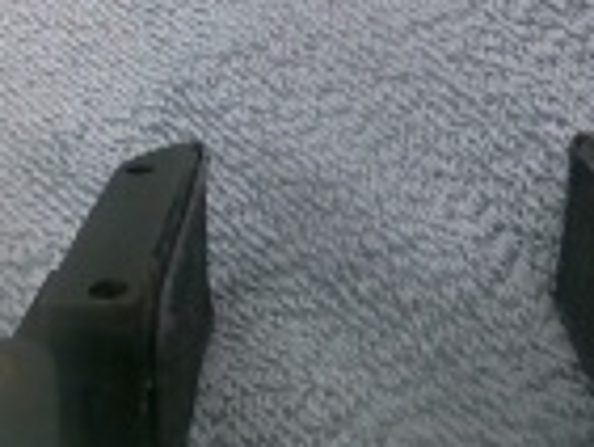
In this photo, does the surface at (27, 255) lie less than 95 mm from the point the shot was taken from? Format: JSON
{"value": false}
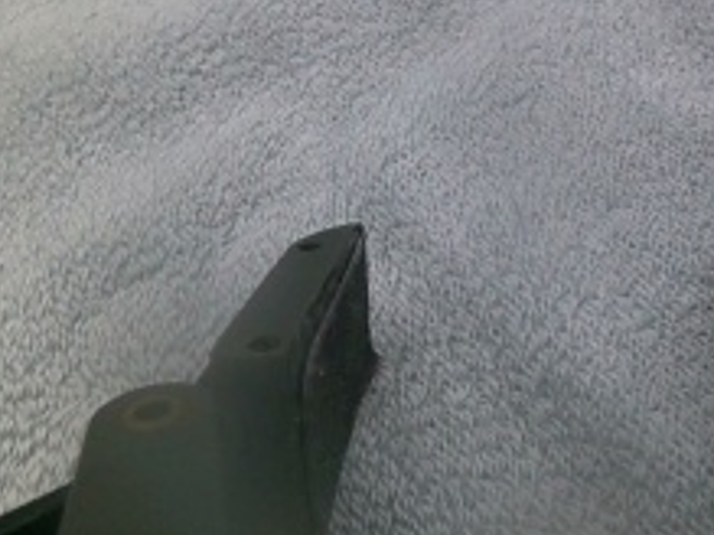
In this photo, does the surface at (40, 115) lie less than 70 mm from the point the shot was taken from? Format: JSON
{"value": false}
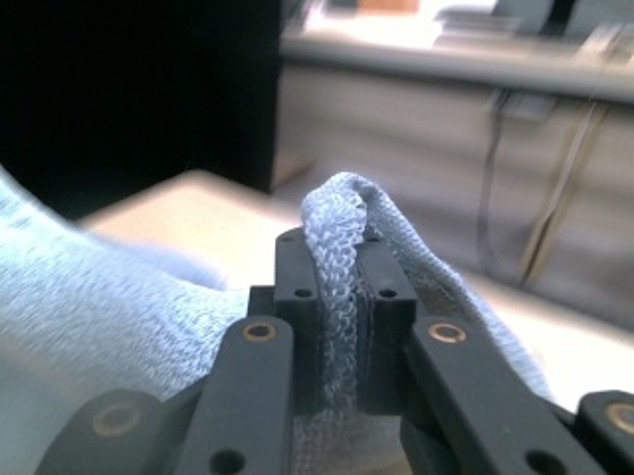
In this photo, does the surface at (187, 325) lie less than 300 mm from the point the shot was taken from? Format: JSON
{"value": true}
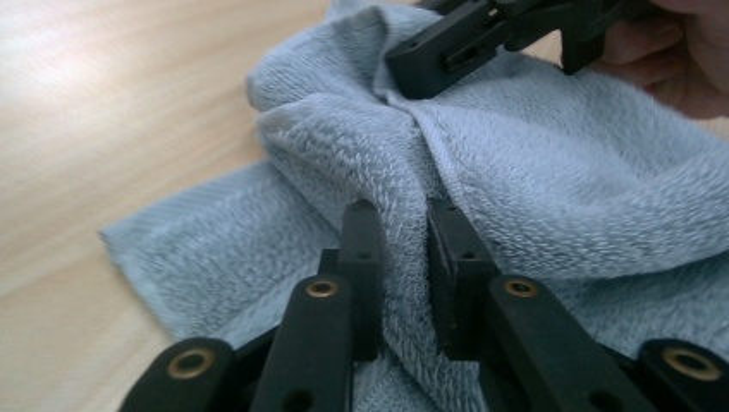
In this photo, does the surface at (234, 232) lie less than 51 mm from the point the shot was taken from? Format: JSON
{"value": false}
